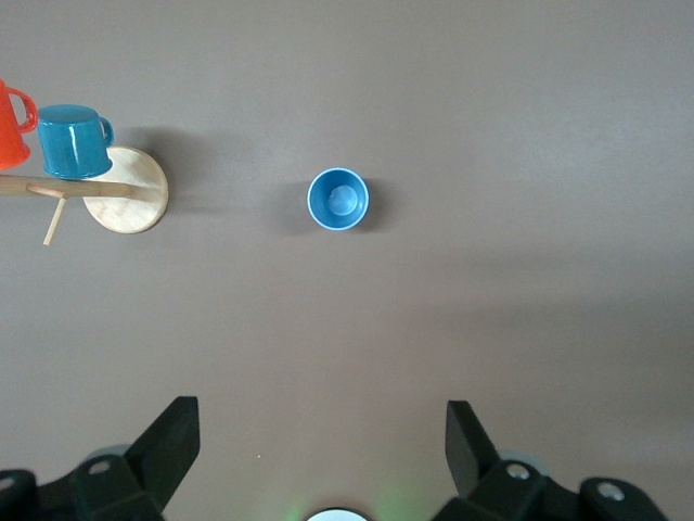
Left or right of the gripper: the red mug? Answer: Looks like left.
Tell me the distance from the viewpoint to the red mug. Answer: 389 millimetres from the camera.
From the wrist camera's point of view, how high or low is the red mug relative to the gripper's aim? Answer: Offset is 148 millimetres up.
